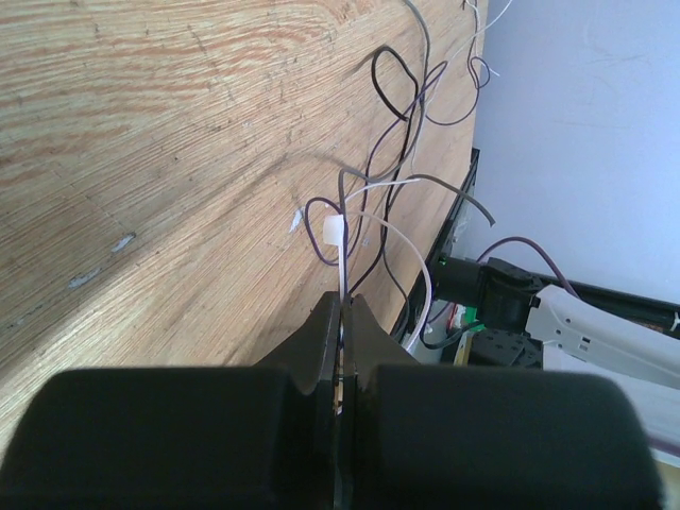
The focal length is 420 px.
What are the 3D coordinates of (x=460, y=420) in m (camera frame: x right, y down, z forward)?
(0.009, 0.012, 0.031)

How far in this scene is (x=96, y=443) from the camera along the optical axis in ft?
0.10

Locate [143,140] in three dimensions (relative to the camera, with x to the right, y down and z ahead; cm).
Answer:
(-6.1, -3.6, 12.8)

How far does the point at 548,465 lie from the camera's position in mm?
29

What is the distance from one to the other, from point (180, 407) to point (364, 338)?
0.07 metres

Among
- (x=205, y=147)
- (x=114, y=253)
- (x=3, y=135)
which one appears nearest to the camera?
(x=3, y=135)

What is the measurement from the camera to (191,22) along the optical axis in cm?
13.4

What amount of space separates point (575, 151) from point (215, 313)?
28.56 inches

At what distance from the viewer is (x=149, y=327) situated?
14.6 cm

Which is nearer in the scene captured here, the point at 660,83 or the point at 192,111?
the point at 192,111

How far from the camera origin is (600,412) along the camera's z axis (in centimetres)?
3.2

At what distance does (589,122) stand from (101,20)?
2.444 feet

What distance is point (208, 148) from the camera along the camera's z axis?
0.504 ft

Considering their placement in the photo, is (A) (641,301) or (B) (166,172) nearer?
(B) (166,172)

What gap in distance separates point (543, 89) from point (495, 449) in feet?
2.52

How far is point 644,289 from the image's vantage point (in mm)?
808

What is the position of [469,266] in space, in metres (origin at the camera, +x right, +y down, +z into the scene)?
(0.176, 0.013, 0.569)

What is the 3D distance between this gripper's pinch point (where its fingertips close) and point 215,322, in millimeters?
57

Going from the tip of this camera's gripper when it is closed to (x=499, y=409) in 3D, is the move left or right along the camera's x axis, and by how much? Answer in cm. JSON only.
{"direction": "right", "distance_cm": 1.9}

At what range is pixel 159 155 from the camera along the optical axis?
0.13 meters

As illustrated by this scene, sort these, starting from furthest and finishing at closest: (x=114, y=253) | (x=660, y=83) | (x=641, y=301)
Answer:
(x=641, y=301), (x=660, y=83), (x=114, y=253)

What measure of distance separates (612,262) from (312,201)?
785 mm

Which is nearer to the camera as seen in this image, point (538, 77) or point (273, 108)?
point (273, 108)

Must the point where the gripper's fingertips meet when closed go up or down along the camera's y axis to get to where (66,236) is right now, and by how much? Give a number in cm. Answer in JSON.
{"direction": "up", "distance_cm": 2.3}

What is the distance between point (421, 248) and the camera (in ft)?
1.73

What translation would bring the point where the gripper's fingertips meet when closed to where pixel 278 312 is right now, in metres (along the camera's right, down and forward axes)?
(-0.027, 0.013, 0.077)

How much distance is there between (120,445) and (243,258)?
161mm
